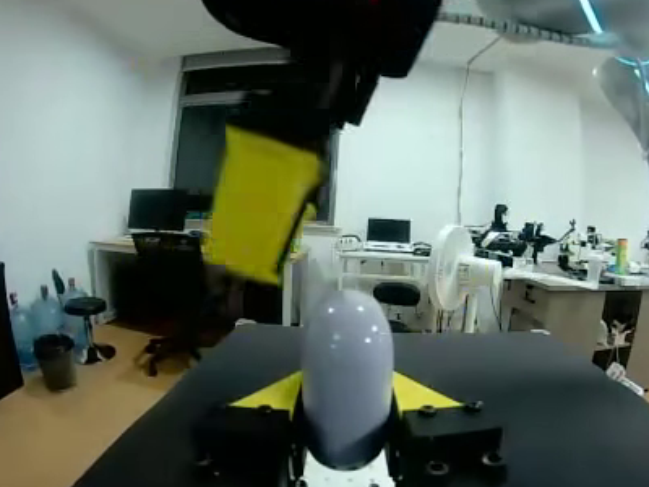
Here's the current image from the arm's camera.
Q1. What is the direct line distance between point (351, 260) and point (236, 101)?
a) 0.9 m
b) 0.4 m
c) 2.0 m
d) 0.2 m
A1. c

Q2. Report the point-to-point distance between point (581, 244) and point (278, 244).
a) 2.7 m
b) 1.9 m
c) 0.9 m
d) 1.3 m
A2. a

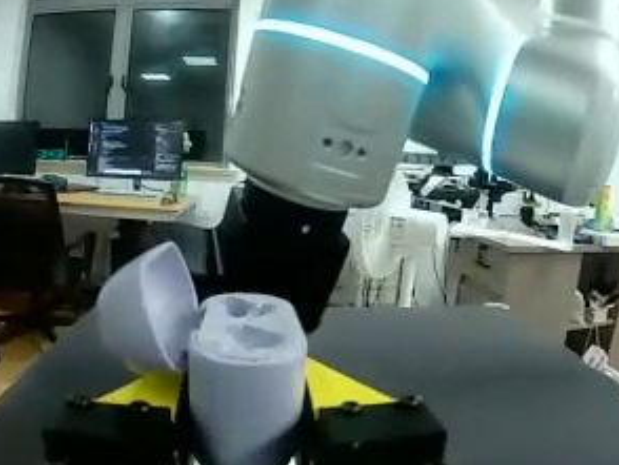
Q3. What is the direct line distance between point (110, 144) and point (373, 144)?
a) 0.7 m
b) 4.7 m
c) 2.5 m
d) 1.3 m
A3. c

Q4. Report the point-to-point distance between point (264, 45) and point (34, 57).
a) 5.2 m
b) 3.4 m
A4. b

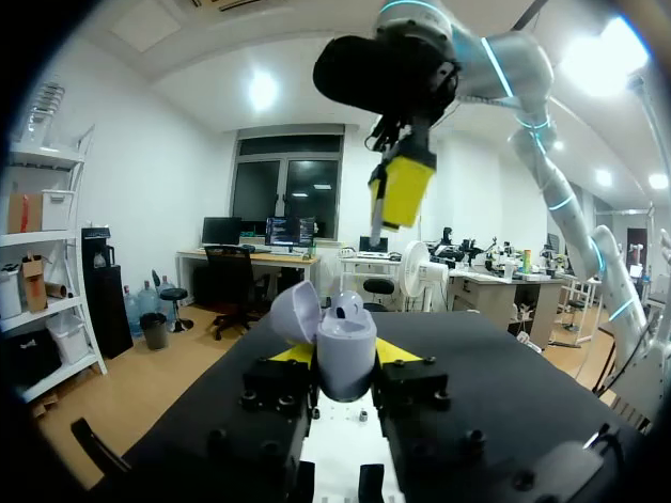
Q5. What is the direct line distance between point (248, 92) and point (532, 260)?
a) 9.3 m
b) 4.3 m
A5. b

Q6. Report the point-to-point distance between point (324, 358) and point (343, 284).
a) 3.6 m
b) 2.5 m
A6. b

